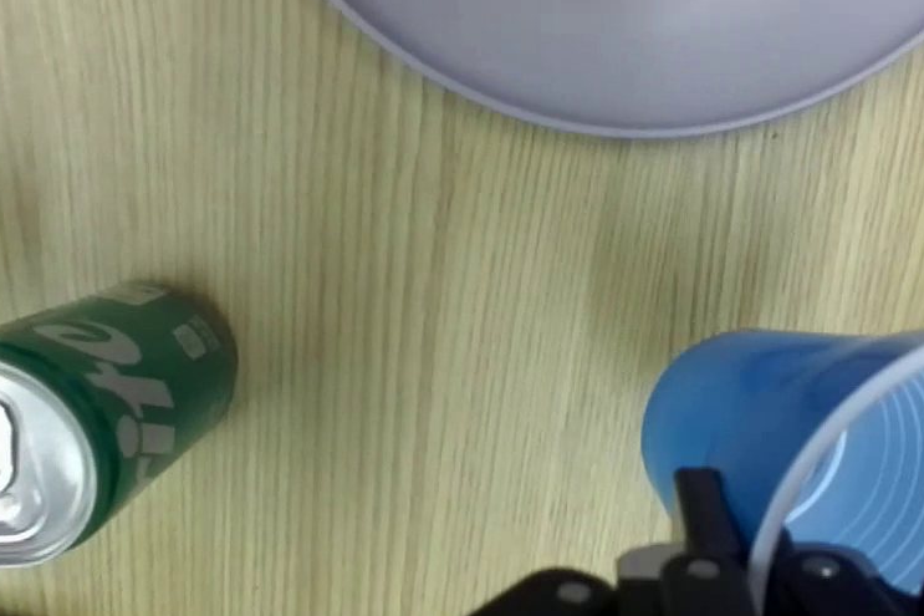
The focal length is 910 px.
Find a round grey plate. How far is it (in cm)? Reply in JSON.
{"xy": [598, 64], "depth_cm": 27.8}
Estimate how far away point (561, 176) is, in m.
0.294
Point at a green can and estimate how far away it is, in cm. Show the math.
Pixel: (40, 415)
Opposite edges: (18, 320), (94, 531)
Size in pixels = √((94 − 18)² + (531 − 320)²) = 224 px
Physical size ≈ 5.6 cm
Distance = focal length × physical size ÷ size in pixels = 910 × 5.6 ÷ 224 = 22.8 cm
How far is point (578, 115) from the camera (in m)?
0.280
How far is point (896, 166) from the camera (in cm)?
29.2
